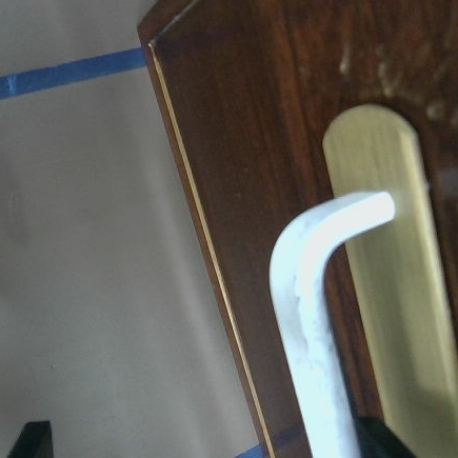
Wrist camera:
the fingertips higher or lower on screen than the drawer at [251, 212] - lower
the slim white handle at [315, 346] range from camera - 12 cm
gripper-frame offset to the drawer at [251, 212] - right 3 cm, up 7 cm and forward 5 cm
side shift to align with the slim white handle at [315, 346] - right 3 cm
